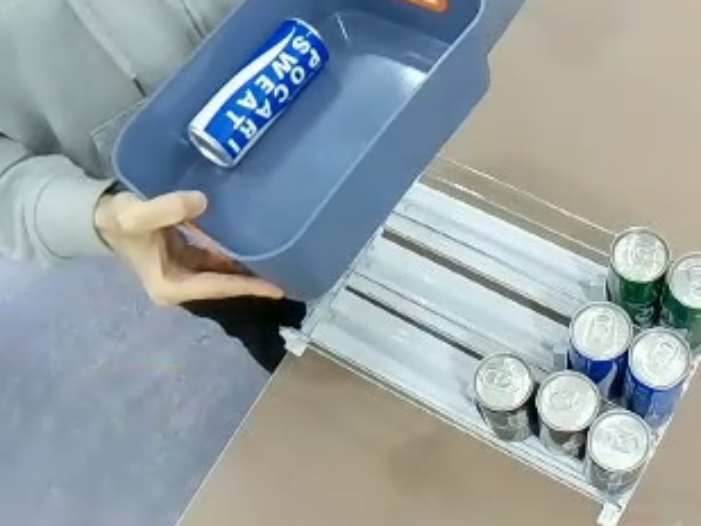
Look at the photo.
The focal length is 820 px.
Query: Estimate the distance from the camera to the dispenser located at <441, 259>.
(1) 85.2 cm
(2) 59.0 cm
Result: 1
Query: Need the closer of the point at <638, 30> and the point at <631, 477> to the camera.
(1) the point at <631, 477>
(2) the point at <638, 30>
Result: 1
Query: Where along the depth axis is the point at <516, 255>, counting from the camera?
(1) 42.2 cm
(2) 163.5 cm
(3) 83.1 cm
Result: 3
